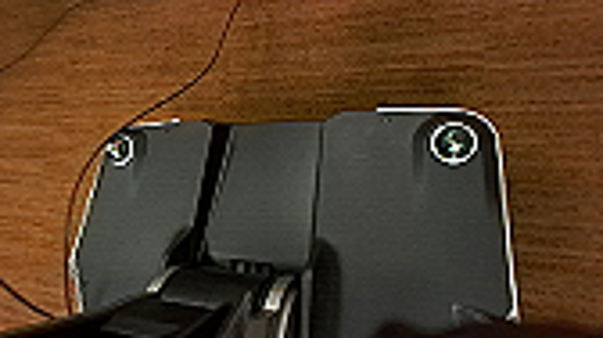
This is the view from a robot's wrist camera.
In this picture, how far from the camera is the spot at (138, 44), in centimeters? Answer in JSON. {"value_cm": 98.2}
What's the distance from my viewpoint to the spot at (346, 307), in centimeters? Answer in JSON. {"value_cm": 39.1}
Estimate the distance between the camera and the spot at (565, 224). Measure in centimeters. Answer in JSON. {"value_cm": 56.0}
How far away from the viewer does the spot at (597, 253) sit, in centimeters? Answer in JSON. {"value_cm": 54.3}
Is the spot at (400, 156) or is the spot at (105, 59) the farther one from the camera? Answer in JSON. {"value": "spot at (105, 59)"}
